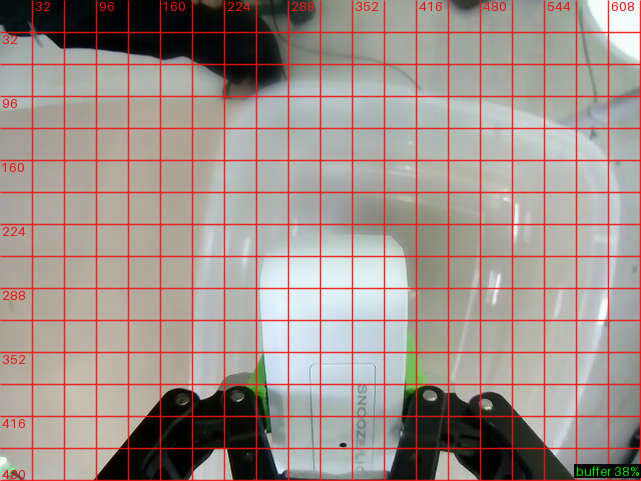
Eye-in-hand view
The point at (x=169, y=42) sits 18 inches from the camera.
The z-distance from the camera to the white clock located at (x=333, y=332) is 4 inches.
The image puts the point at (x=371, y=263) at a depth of 4 inches.
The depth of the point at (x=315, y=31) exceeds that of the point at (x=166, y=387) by 32 inches.
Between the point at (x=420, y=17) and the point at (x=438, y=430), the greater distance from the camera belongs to the point at (x=420, y=17).
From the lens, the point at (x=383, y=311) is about 4 inches away.
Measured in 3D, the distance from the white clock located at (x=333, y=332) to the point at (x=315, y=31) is 50 inches.
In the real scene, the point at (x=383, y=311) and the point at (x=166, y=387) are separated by 11 inches, point to point.
